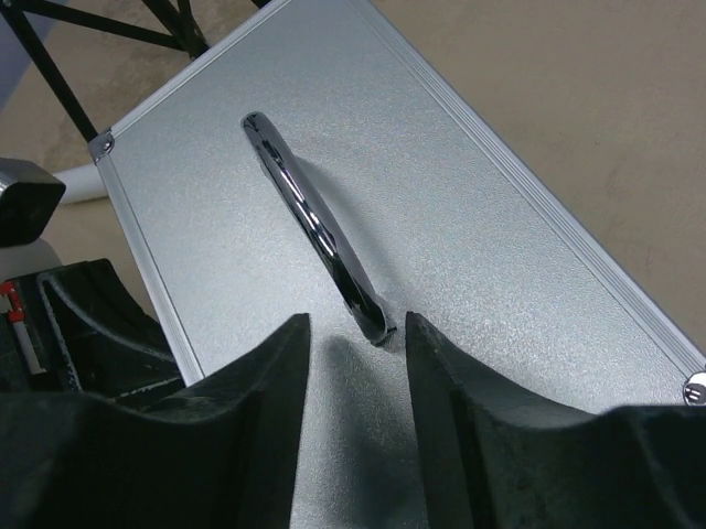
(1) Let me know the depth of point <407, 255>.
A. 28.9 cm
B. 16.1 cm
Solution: B
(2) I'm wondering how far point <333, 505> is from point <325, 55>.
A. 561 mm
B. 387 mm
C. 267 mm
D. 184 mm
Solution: D
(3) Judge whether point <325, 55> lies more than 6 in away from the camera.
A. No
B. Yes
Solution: B
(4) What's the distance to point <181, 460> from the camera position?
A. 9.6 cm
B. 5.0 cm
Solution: B
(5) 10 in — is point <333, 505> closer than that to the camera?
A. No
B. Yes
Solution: B
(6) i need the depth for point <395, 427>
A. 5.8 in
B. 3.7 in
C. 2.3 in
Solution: A
